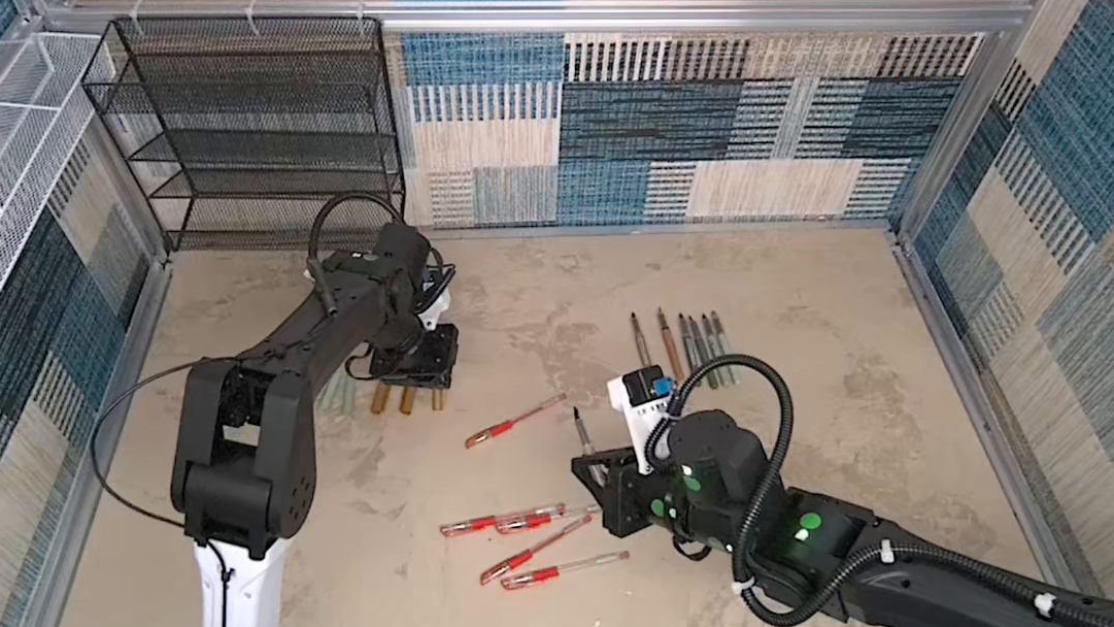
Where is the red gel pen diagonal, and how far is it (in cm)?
(519, 558), 89.7 cm
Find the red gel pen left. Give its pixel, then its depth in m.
(498, 525), 0.921 m
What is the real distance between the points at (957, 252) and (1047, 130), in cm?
23.8
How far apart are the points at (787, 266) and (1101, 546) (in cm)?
51.2
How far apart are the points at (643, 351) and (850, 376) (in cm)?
27.9
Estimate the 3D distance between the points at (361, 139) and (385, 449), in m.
0.45
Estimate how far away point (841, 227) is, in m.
1.26
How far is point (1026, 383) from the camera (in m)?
1.00
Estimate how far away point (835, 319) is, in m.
1.11
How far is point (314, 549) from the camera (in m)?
0.91
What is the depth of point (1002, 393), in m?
1.05
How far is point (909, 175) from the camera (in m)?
1.20
